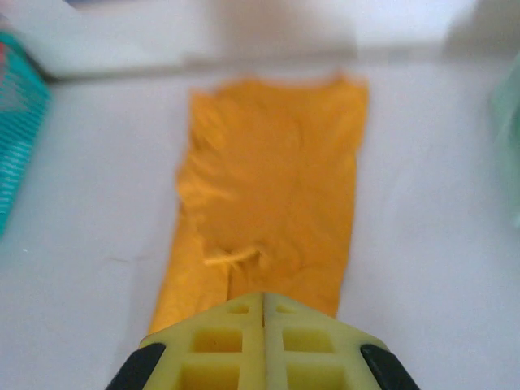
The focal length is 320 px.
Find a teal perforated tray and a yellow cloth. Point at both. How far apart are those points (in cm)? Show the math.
Teal perforated tray: pixel (24, 93), depth ~ 51.1 cm
Yellow cloth: pixel (266, 180), depth ~ 40.0 cm
Difference in the image plane ~ 41.4 cm
Depth difference = 51.1 - 40.0 = 11.1 cm
Distance = sqrt(difference in the image plane**2 + depth difference**2) = sqrt(41.4**2 + 11.1**2) = 42.9 cm
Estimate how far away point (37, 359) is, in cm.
41.8
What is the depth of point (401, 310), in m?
0.327
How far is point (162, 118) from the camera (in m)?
0.491
